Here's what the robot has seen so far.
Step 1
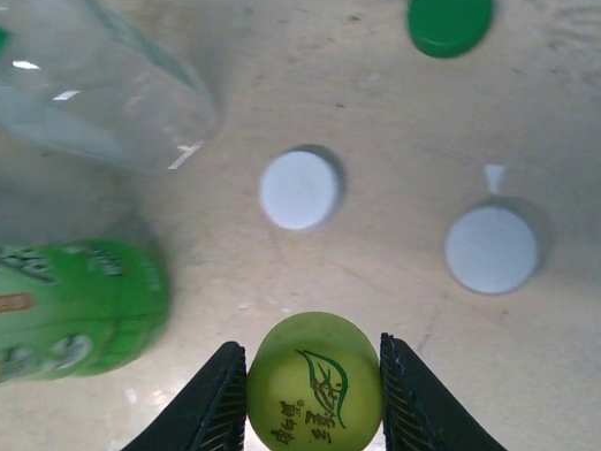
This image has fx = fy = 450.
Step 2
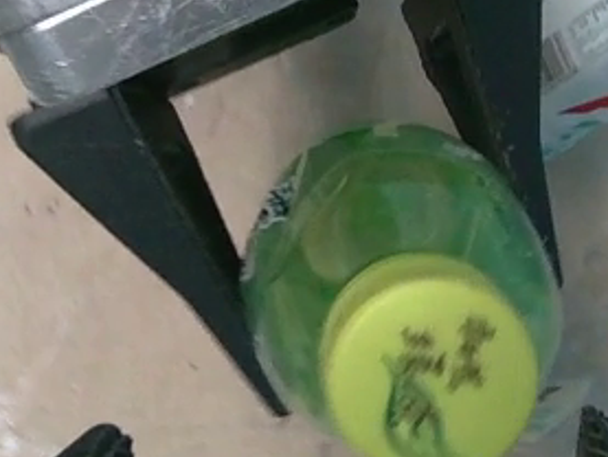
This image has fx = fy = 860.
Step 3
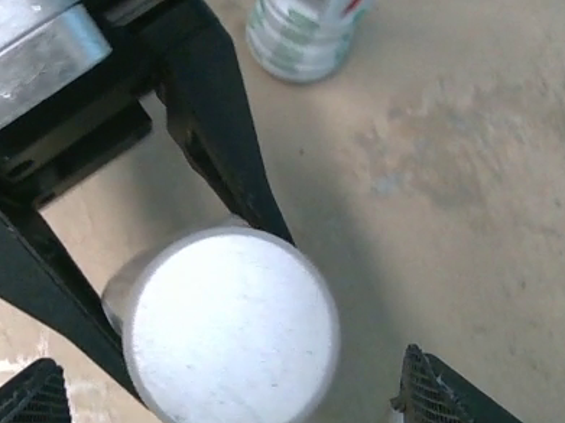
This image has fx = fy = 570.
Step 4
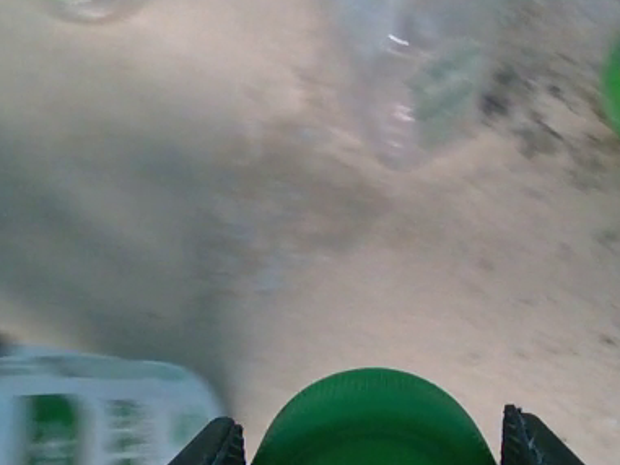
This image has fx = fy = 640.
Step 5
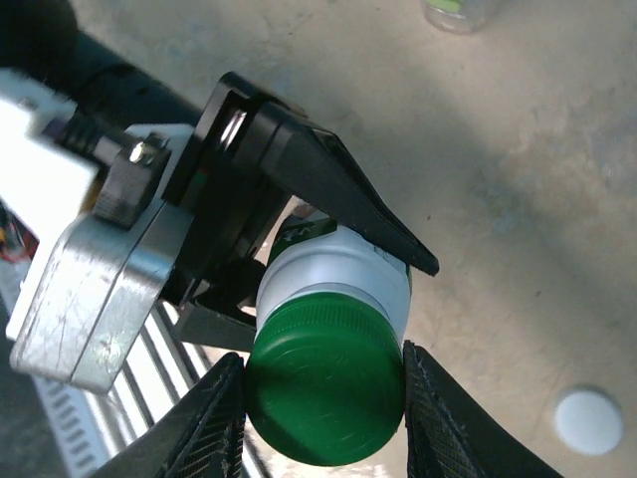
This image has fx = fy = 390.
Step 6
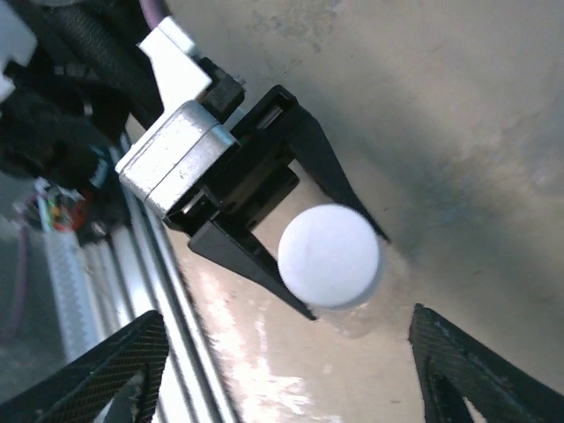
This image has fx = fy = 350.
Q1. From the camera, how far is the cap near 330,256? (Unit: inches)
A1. 5.0

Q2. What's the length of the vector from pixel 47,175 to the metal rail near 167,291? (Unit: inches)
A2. 7.2

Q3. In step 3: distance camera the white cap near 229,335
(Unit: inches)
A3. 3.9

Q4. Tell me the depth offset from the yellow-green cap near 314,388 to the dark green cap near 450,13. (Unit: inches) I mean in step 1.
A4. 4.5

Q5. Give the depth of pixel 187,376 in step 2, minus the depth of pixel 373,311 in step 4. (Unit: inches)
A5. 2.5

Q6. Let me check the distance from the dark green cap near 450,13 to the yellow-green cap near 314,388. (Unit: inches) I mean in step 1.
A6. 7.3

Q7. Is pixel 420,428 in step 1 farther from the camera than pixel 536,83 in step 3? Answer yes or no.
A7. No.

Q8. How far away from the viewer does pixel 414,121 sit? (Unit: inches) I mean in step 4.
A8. 10.0

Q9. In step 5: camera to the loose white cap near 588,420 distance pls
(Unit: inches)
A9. 10.0

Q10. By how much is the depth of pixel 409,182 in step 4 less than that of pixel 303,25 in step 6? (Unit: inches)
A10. 5.9

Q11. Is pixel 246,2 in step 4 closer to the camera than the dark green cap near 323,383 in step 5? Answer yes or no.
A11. No.

